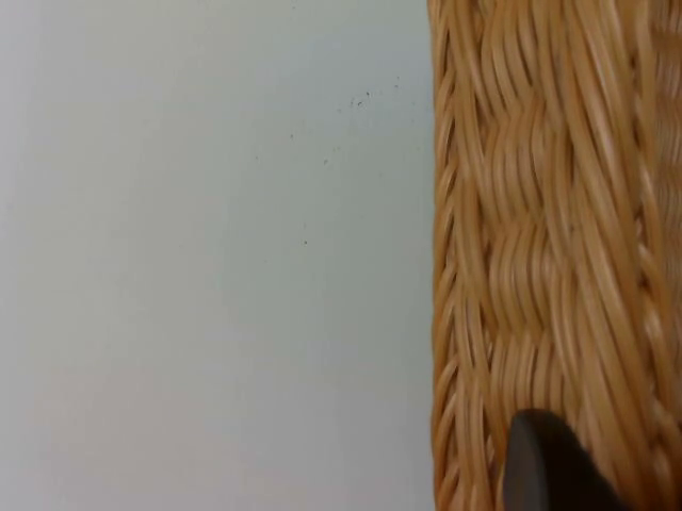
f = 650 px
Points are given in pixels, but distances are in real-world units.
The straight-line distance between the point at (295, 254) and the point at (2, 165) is 10.5 centimeters.
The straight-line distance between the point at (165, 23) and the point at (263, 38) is 3.9 centimeters.
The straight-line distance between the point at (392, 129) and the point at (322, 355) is 10.5 centimeters.
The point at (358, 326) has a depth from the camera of 26.9 centimeters.
